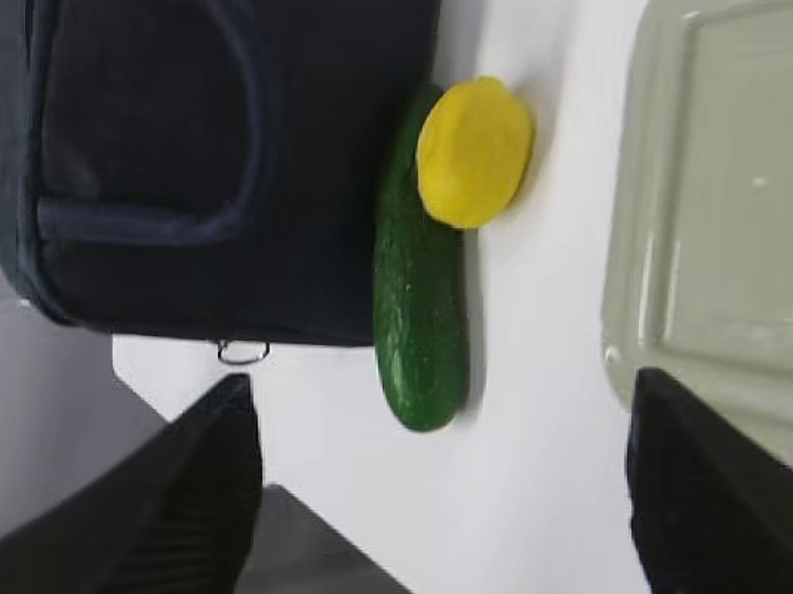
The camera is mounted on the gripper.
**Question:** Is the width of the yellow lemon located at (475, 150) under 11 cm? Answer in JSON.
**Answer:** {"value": true}

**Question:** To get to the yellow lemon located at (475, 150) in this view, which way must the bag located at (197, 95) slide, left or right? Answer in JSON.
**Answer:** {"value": "right"}

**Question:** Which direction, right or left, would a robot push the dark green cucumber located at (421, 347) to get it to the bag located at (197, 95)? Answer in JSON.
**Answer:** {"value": "left"}

